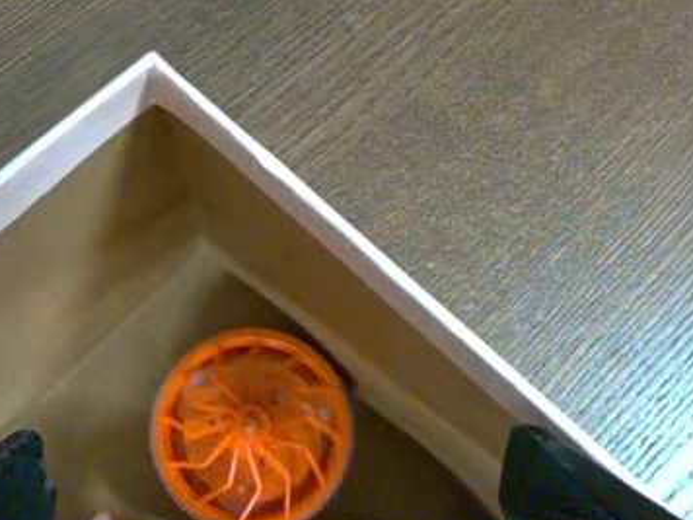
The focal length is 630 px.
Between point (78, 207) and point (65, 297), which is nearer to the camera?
point (78, 207)

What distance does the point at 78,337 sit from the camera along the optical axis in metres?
0.18

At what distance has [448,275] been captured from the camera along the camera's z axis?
0.693 ft

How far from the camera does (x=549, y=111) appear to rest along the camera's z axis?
23.5cm

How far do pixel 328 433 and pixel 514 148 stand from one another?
0.408ft

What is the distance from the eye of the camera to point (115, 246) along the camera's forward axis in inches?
6.17

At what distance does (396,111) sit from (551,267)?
0.248 ft

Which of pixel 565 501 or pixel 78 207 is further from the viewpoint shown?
pixel 78 207

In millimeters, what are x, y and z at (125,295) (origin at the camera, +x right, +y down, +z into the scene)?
(-67, 11, 186)

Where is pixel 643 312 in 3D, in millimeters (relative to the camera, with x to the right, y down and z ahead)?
(95, 17, 215)

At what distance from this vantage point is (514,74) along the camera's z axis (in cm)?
23.8

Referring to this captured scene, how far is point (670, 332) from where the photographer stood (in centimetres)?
21.4

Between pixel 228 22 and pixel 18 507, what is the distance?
194 millimetres

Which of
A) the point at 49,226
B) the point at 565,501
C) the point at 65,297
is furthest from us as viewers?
the point at 65,297

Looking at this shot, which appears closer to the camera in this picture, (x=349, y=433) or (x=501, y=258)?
(x=349, y=433)

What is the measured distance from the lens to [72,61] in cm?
22.1

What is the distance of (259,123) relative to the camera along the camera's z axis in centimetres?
22.1

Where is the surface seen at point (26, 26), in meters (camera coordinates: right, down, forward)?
(-0.120, -0.088, 0.224)

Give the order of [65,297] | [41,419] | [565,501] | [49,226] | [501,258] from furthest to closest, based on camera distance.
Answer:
1. [501,258]
2. [41,419]
3. [65,297]
4. [49,226]
5. [565,501]

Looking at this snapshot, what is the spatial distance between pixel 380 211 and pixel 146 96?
0.358 feet

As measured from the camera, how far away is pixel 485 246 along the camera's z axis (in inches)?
8.50

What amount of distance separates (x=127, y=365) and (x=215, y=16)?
13.3 cm

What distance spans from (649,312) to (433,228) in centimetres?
7.4
